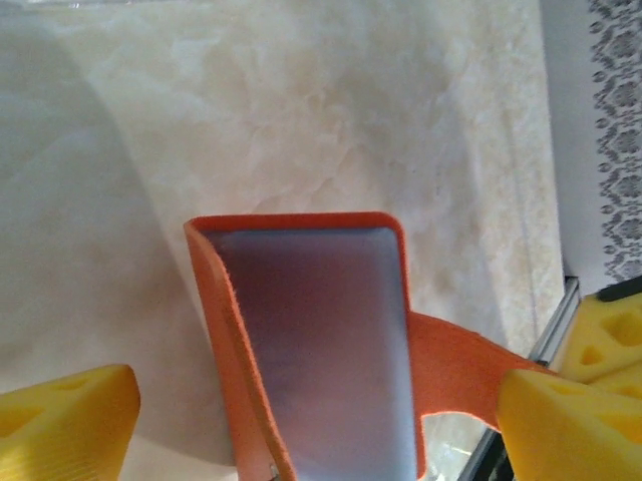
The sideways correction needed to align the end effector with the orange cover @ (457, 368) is 4 centimetres to the right.
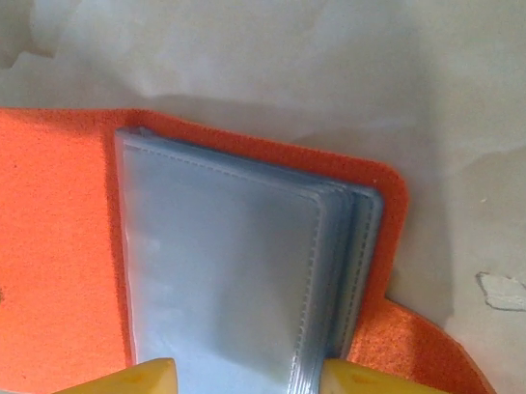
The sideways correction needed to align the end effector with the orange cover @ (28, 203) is 6 centimetres to the left.
